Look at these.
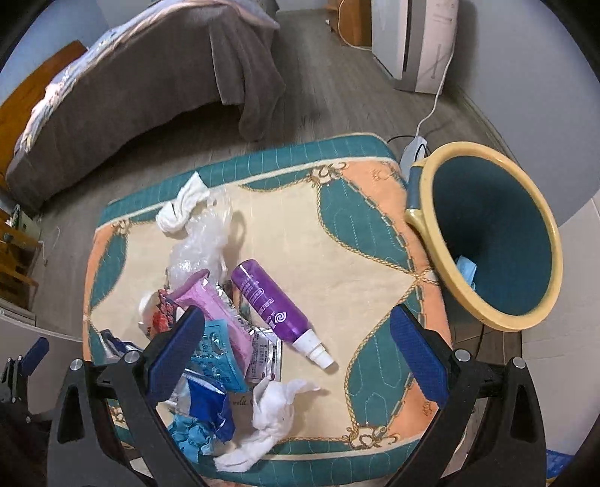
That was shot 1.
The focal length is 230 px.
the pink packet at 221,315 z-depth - 17.8 centimeters
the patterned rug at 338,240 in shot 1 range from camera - 24.1 centimeters
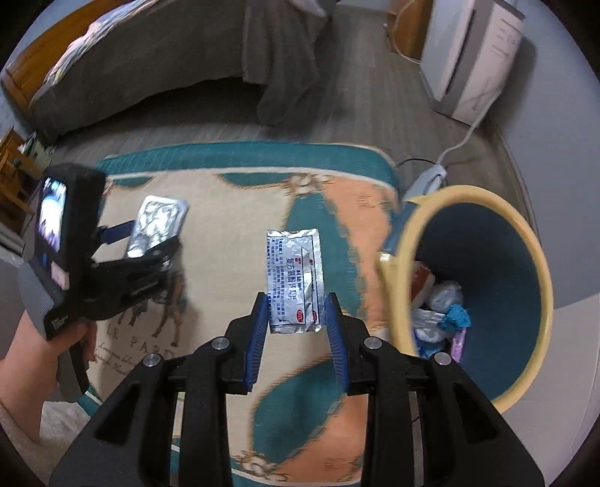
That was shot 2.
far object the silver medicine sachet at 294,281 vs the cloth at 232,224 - the cloth
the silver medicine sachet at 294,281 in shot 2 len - 5.6 centimeters
